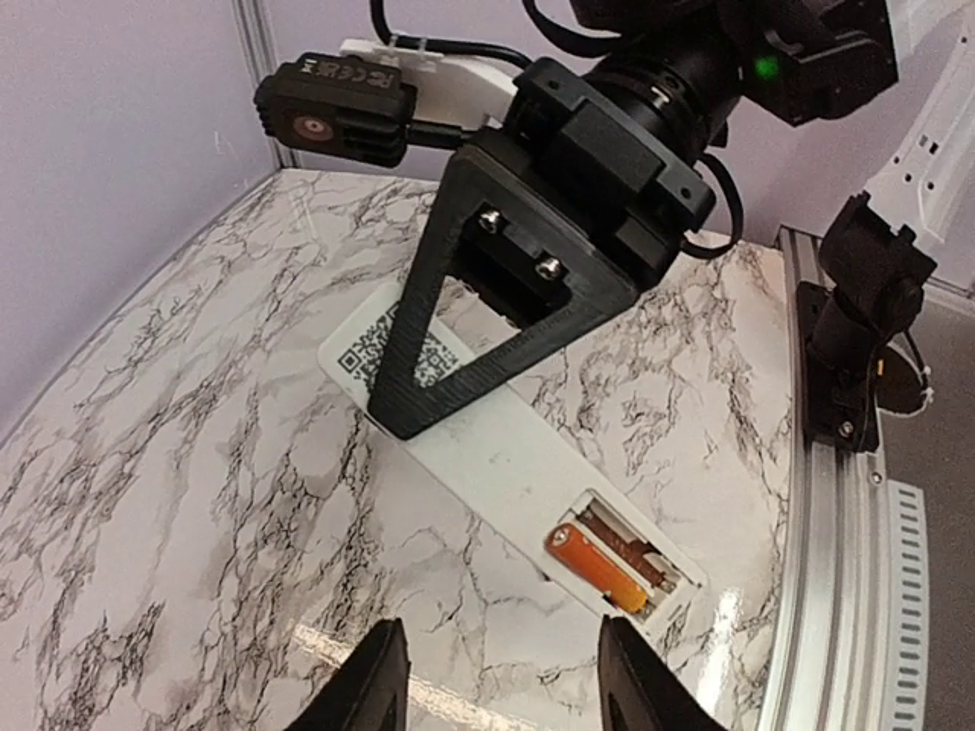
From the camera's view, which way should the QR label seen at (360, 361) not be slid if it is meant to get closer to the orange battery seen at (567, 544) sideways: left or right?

Left

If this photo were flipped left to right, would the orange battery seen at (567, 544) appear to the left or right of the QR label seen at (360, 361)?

Left

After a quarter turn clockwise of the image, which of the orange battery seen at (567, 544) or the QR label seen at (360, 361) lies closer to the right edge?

The QR label

